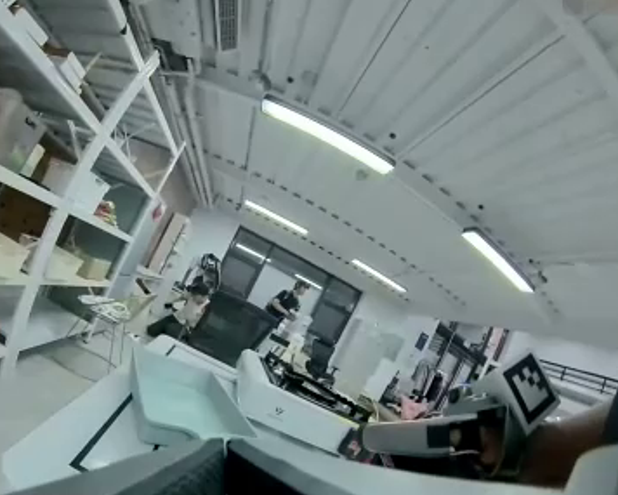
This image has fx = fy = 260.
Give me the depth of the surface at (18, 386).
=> Approximately 67.2 cm.
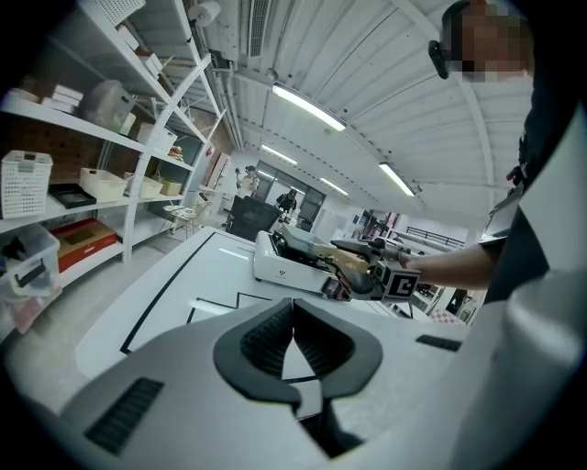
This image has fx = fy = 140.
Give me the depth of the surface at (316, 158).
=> Approximately 387.4 cm.
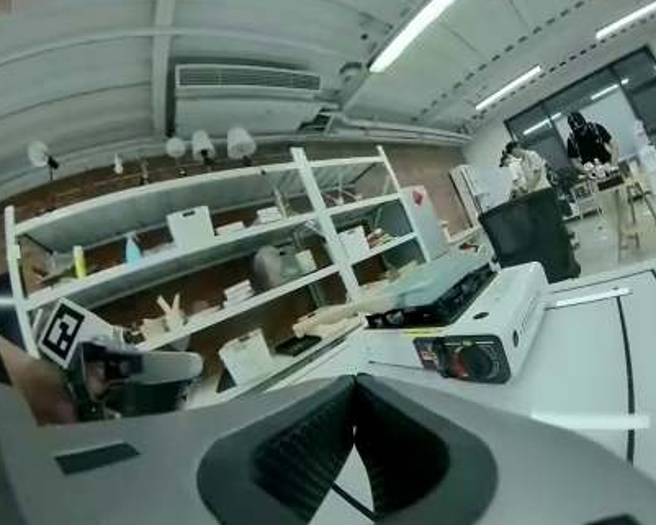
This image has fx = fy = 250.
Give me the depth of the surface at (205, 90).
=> Approximately 162.1 cm.
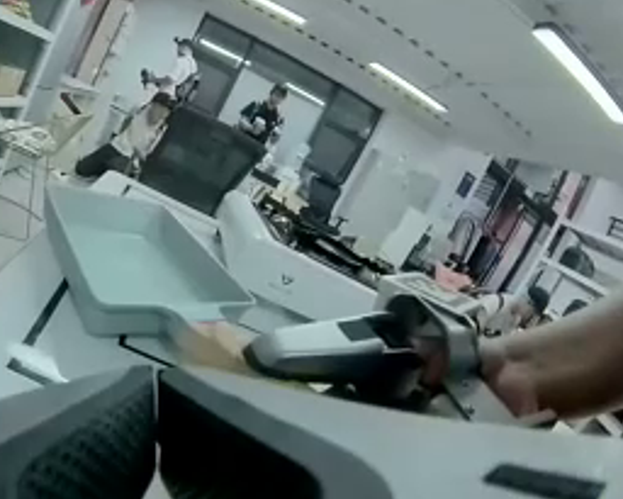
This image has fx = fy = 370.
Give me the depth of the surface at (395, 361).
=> Approximately 23.9 cm.
